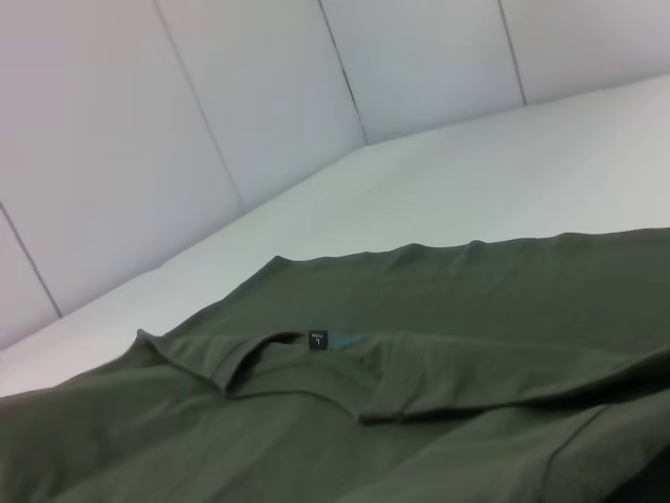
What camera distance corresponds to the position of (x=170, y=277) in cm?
91.3

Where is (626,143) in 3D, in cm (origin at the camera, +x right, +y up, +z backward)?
(32.9, 12.8, -73.8)

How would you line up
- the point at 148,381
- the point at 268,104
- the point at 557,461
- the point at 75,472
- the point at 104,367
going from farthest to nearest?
the point at 268,104 > the point at 104,367 > the point at 148,381 > the point at 75,472 > the point at 557,461

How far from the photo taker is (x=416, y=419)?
14.64 inches

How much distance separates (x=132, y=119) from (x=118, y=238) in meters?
0.19

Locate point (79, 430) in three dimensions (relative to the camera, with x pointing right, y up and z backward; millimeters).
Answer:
(-196, -131, -478)

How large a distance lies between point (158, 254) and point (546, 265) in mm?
716

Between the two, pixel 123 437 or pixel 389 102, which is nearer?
pixel 123 437

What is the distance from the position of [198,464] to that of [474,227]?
1.208 ft

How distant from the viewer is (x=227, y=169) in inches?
45.49

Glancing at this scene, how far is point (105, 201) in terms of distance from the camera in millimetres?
986

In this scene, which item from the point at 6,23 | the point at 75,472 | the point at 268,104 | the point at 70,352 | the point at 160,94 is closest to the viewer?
the point at 75,472

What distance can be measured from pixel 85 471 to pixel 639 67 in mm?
940

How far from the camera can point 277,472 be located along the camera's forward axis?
0.37 m

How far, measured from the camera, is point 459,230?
2.156 feet

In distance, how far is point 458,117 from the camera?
1.23 metres

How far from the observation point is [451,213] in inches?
28.40

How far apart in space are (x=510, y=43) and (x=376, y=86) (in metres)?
0.32

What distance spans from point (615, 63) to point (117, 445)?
0.91 m

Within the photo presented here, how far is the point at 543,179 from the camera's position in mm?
719

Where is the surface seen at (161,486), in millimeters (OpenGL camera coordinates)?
(-111, -144, -396)

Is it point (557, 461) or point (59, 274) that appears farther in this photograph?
point (59, 274)
